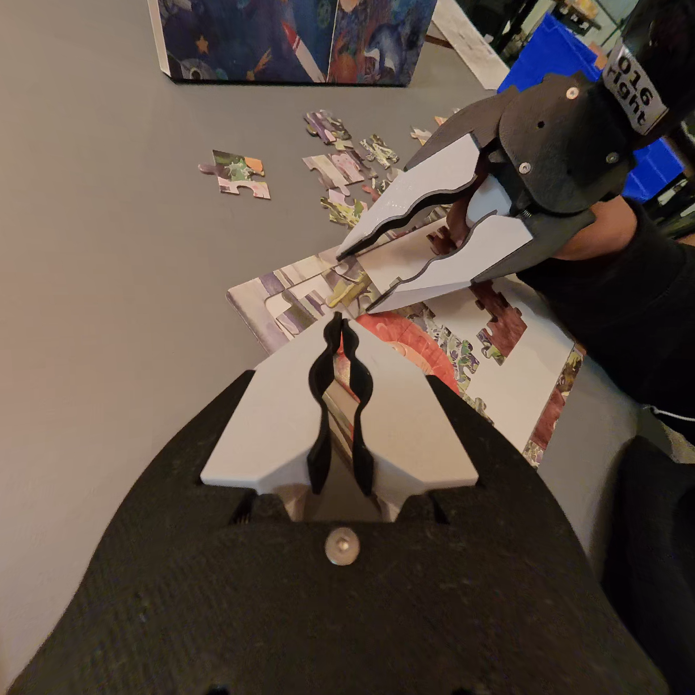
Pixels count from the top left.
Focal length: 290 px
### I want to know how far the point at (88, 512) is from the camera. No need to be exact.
Approximately 10 centimetres.

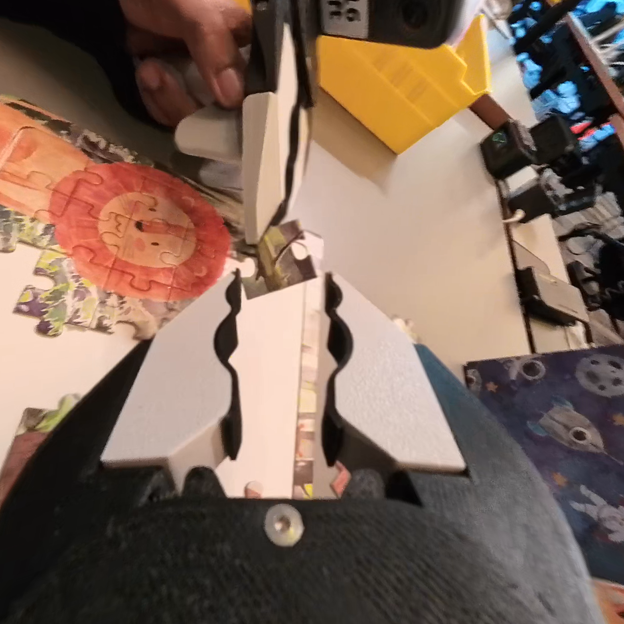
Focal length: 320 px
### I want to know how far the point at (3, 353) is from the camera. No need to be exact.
Approximately 13 centimetres.

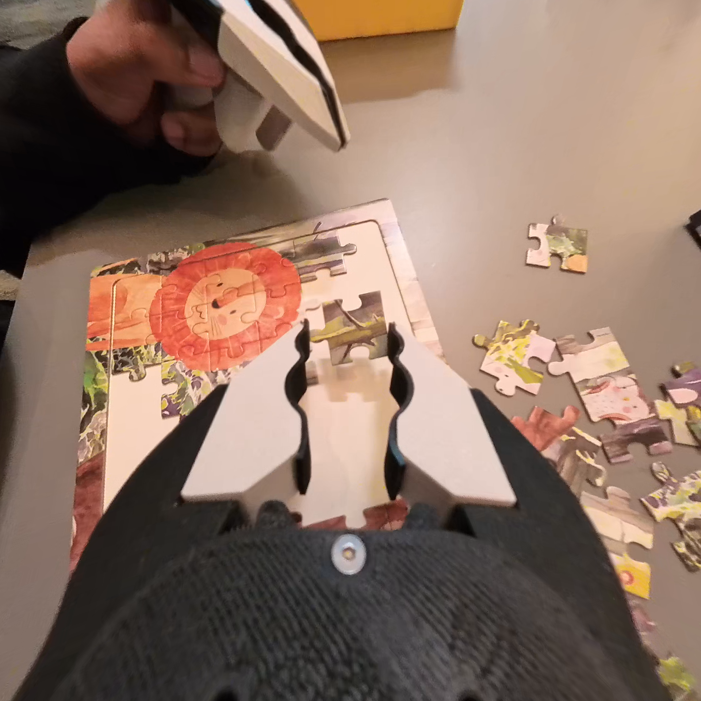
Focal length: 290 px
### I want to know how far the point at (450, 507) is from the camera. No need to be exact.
Approximately 6 centimetres.

